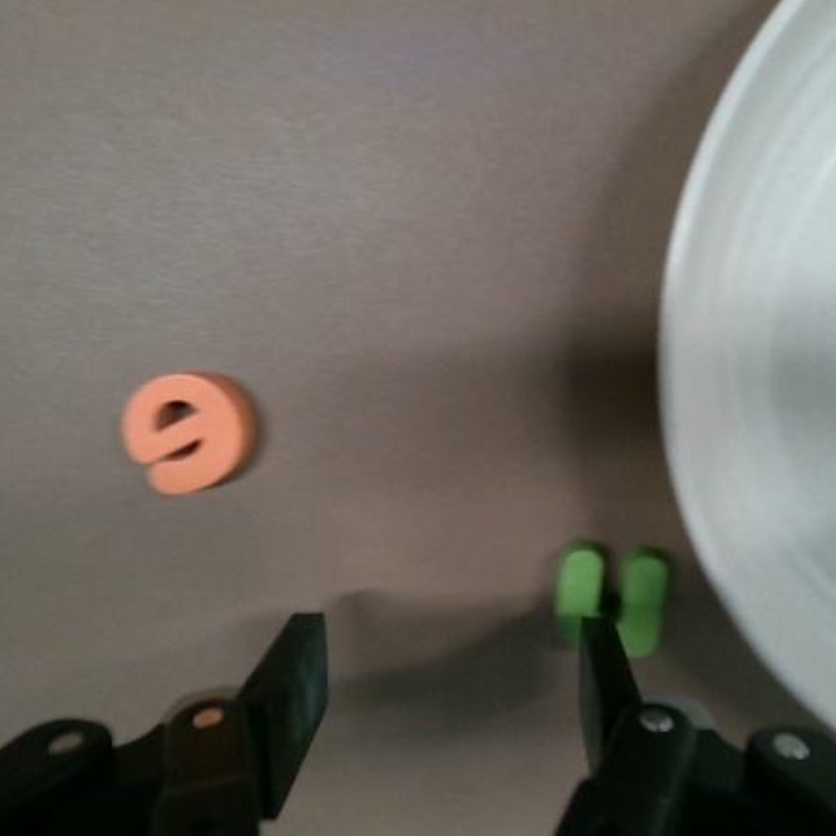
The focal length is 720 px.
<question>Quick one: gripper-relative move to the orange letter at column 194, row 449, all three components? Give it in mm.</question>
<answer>left 57 / up 47 / forward 0</answer>
